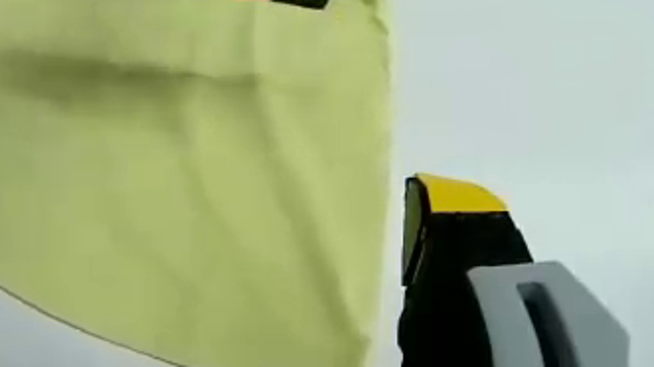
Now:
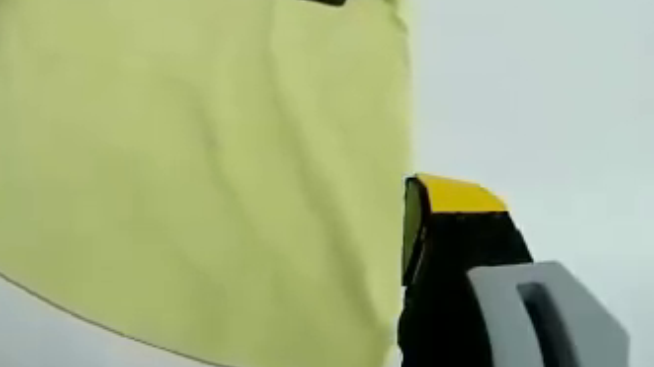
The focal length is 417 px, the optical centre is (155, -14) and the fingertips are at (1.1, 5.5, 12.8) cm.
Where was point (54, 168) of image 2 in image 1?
[37, 175]
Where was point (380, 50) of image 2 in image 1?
[360, 52]
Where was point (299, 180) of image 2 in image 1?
[275, 185]
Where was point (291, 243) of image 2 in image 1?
[267, 249]
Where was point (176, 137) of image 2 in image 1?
[155, 142]
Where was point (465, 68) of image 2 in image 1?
[448, 68]
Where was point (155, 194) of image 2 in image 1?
[134, 199]
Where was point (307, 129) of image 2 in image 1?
[284, 133]
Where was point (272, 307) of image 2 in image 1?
[246, 311]
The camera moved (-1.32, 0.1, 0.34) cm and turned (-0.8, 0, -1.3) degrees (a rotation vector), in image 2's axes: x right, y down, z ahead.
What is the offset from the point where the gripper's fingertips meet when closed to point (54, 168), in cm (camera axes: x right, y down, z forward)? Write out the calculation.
Same point in image 1: (37, 175)
Lens distortion: too large to triangulate
Depth ≈ 21.1 cm
Right of the camera ≈ -5.6 cm
Down from the camera ≈ 10.1 cm
Offset = (right, down, depth) − fingertips = (-5.6, 10.1, 21.1) − (1.1, 5.5, 12.8) = (-6.7, 4.6, 8.3) cm
Would closing now pinch that exact spot? no
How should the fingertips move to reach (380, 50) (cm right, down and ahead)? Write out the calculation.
Same point in image 1: (360, 52)
Lens distortion: too large to triangulate
Depth ≈ 21.8 cm
Right of the camera ≈ 13.2 cm
Down from the camera ≈ 3.7 cm
Offset = (right, down, depth) − fingertips = (13.2, 3.7, 21.8) − (1.1, 5.5, 12.8) = (12.1, -1.8, 9.0) cm
Would closing now pinch that exact spot? no
